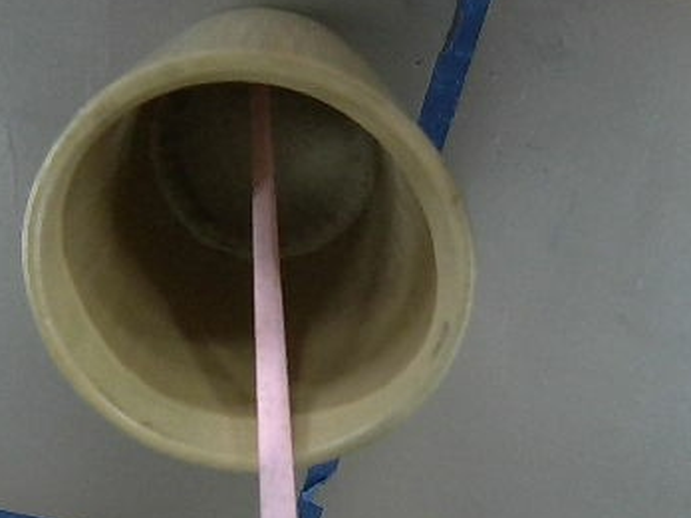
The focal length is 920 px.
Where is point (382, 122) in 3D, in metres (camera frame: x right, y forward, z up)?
(0.006, 0.159, 0.023)

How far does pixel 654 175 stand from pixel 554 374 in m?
0.074

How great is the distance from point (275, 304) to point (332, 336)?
0.025 m

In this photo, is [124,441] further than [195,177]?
Yes

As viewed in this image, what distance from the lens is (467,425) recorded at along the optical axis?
32.1 cm

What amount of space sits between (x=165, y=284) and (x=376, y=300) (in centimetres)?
5.3

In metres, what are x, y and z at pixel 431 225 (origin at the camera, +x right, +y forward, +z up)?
(0.016, 0.172, 0.006)

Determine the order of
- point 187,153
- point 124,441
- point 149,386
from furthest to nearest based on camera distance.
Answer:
point 124,441
point 187,153
point 149,386

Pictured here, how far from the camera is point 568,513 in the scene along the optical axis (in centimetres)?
33.5

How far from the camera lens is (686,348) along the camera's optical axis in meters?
0.317

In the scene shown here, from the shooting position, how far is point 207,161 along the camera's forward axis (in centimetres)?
27.7

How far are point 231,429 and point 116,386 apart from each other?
25mm

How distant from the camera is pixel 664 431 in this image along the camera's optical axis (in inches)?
12.86

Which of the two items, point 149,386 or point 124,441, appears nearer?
point 149,386

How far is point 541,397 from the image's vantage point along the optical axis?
0.319m

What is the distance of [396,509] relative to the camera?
1.084ft

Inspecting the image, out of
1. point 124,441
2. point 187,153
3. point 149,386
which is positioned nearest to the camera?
point 149,386

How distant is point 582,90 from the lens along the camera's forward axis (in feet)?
0.939

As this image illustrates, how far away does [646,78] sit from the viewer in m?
0.286

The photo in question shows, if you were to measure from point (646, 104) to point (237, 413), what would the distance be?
0.565ft

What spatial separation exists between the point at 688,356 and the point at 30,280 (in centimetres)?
23.4

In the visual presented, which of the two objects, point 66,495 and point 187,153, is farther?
point 66,495

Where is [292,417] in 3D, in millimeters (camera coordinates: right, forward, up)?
(-11, 187, -33)
